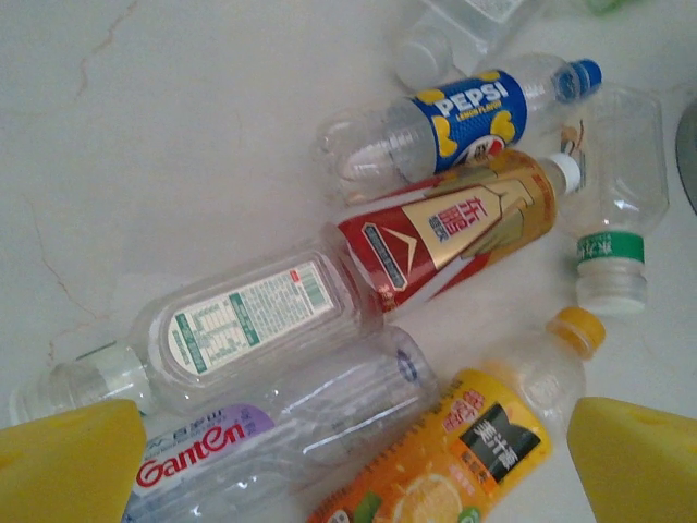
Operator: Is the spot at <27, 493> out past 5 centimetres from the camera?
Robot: yes
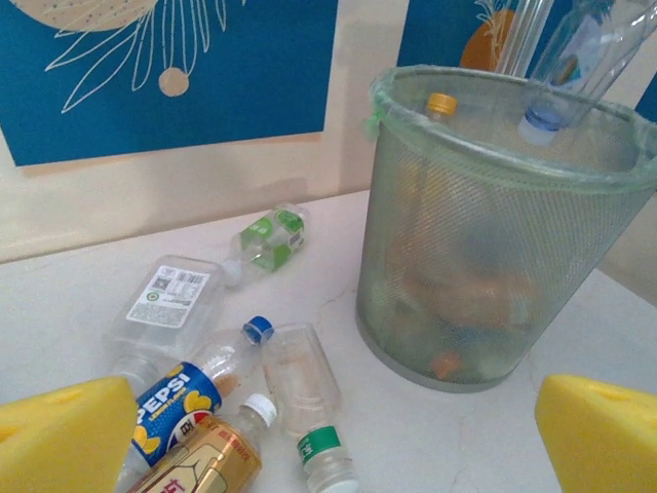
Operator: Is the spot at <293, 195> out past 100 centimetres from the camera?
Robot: no
